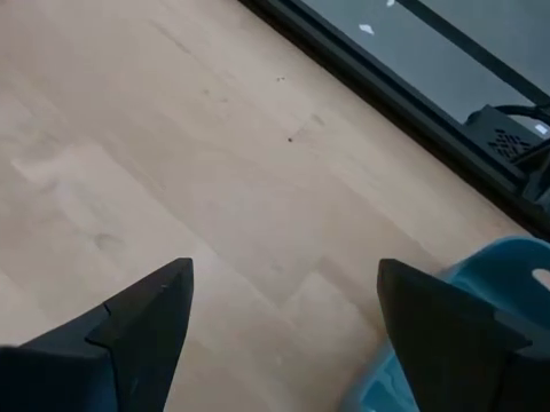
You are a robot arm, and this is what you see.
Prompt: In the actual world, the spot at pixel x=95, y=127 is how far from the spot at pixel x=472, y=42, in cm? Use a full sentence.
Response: Measured point to point, the spot at pixel x=95, y=127 and the spot at pixel x=472, y=42 are 161.3 cm apart.

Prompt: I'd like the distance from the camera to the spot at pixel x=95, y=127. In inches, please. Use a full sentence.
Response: The depth of the spot at pixel x=95, y=127 is 9.6 in.

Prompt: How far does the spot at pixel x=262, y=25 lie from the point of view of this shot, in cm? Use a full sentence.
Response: In this image, the depth of the spot at pixel x=262, y=25 is roughly 28.7 cm.

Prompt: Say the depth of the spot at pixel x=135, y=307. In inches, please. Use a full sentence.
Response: From the lens, the spot at pixel x=135, y=307 is about 2.8 in away.

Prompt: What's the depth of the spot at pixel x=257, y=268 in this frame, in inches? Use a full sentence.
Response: In camera coordinates, the spot at pixel x=257, y=268 has a depth of 9.2 in.

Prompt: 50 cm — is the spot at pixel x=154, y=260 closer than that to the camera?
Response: yes

